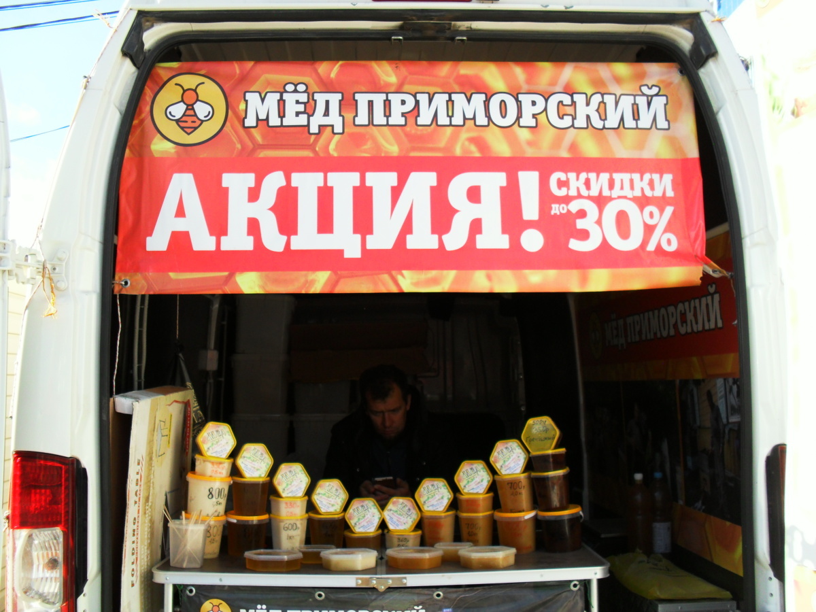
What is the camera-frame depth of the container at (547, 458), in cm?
246.5
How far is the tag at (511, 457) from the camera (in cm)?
234.5
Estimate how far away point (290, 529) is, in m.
2.362
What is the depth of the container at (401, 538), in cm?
251.0
